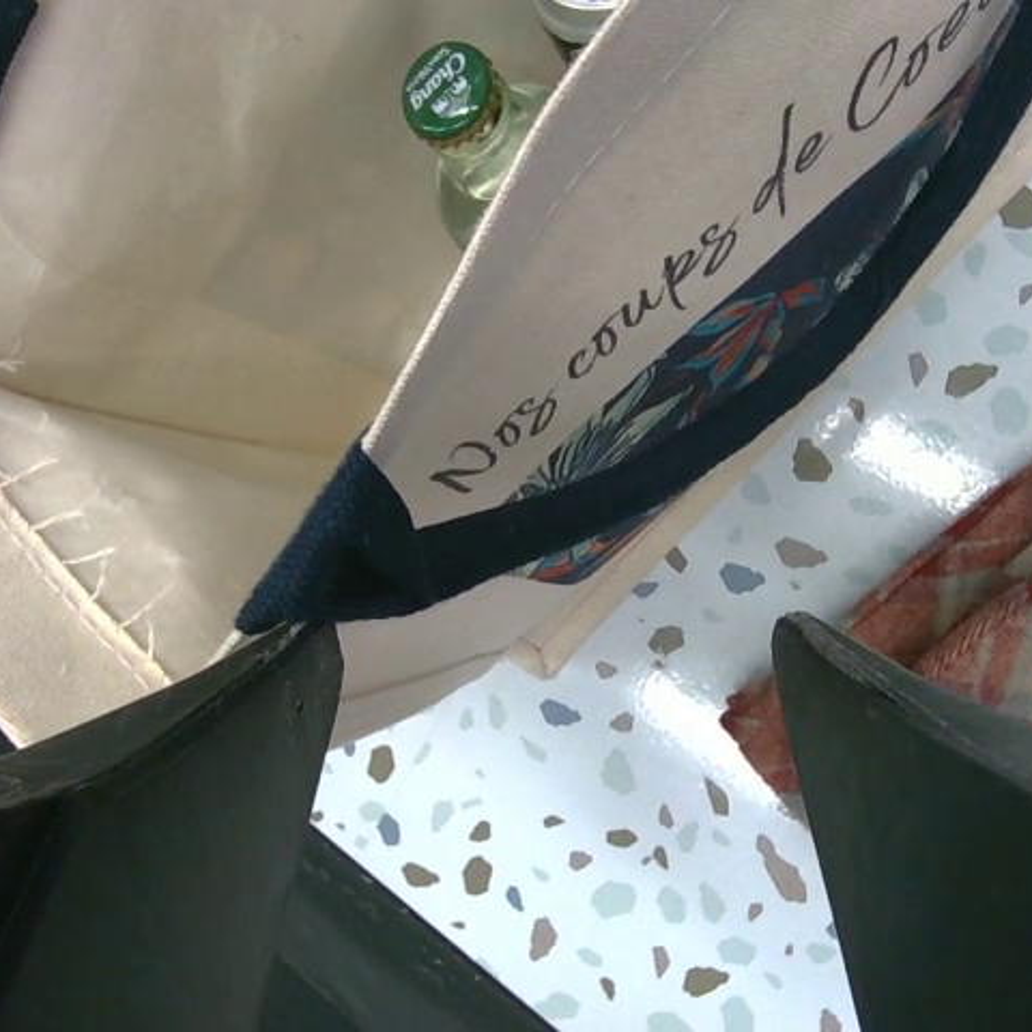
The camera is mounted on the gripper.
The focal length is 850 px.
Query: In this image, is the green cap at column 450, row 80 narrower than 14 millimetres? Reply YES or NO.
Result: NO
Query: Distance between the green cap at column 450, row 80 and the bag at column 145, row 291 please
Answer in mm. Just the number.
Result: 107
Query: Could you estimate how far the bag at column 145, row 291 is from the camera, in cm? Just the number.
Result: 24.6
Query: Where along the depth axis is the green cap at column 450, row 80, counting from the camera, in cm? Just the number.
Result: 22.5
